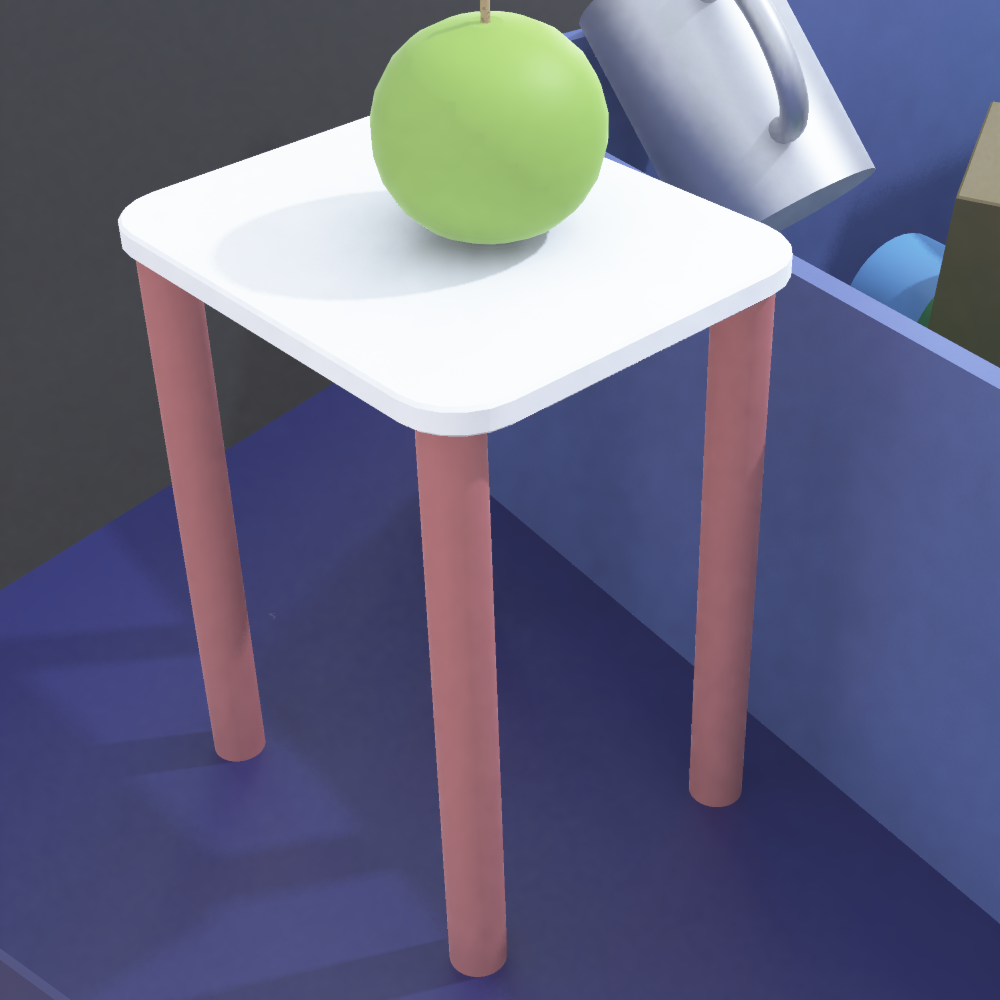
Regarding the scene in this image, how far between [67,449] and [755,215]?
1.442 ft

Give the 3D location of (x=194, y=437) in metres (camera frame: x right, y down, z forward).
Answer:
(-0.090, -0.018, 0.516)

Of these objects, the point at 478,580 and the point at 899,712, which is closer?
the point at 478,580

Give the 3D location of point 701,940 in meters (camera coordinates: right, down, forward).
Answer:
(0.060, 0.130, 0.520)

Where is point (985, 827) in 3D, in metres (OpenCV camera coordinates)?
(0.141, 0.095, 0.513)

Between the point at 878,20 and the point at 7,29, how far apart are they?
0.39 meters

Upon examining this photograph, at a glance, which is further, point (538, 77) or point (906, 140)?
point (906, 140)

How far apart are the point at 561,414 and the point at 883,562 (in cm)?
16.6

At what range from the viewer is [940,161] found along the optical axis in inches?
31.87

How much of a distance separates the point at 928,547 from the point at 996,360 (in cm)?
18.1

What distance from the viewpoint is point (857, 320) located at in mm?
484

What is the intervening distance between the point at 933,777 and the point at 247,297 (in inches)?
9.79

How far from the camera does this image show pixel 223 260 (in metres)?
0.46

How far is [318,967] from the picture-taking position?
51.6 cm

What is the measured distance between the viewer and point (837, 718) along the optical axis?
0.56m

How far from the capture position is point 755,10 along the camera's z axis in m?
0.58

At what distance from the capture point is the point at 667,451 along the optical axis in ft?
1.94

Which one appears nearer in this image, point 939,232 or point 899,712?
point 899,712

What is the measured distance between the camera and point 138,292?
3.018ft

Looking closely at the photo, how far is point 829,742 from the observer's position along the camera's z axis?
22.30 inches

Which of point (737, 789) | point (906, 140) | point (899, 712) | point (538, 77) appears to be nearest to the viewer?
point (538, 77)

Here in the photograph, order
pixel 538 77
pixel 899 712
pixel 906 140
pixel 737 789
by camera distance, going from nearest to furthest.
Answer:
1. pixel 538 77
2. pixel 899 712
3. pixel 737 789
4. pixel 906 140

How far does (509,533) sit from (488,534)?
0.866 feet
